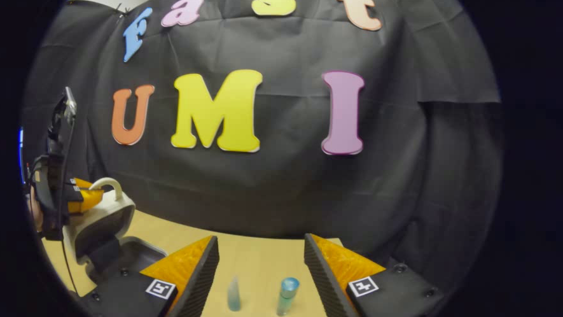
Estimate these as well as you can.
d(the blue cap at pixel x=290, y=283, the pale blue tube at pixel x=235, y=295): 13 centimeters.
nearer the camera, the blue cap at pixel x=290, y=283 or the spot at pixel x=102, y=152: The blue cap at pixel x=290, y=283.
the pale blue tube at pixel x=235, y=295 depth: 36 centimeters.
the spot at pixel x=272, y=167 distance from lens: 75 centimeters.
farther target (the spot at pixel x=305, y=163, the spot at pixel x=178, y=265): The spot at pixel x=305, y=163.
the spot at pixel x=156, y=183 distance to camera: 81 centimeters.
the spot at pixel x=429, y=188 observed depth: 74 centimeters.
